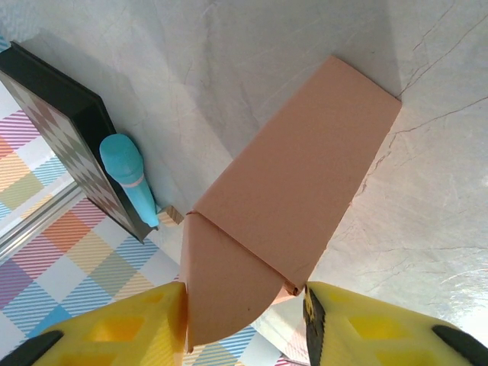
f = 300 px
Query: Can I get the width of the paper box, in centimeters?
Result: 4.1 cm
Query: Give me the depth of the small tan block. Give it in centimeters.
Result: 45.7 cm
Query: Give me the depth of the paper box. Give it in centimeters.
Result: 9.3 cm
